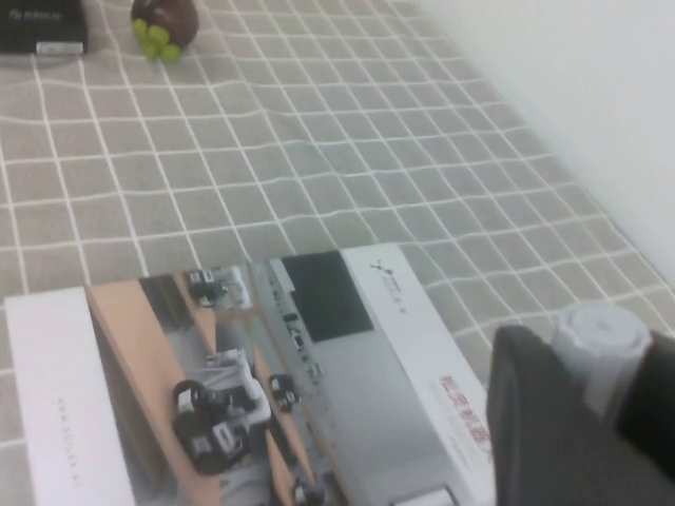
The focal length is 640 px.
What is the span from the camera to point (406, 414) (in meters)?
0.42

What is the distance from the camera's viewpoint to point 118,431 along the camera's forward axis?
366 millimetres

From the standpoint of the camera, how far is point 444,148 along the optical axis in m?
0.69

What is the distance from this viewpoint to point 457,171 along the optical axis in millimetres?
664

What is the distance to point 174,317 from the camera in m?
0.42

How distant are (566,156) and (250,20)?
1.334 ft

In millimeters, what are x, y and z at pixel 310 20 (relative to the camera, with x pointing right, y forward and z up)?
(-23, 813, 304)

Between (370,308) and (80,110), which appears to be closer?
(370,308)

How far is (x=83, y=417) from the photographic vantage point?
1.199ft

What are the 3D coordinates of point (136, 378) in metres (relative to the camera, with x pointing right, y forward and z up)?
(-0.117, 0.388, -0.072)

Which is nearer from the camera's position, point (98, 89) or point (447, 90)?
point (98, 89)

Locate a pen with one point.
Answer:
(601, 339)

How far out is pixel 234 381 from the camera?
40.5 cm

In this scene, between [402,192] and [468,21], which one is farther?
[468,21]

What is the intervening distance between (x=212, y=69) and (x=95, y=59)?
0.12 meters

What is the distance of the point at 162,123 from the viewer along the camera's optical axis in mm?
594

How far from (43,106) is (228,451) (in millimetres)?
367

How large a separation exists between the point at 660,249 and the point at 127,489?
21.60 inches
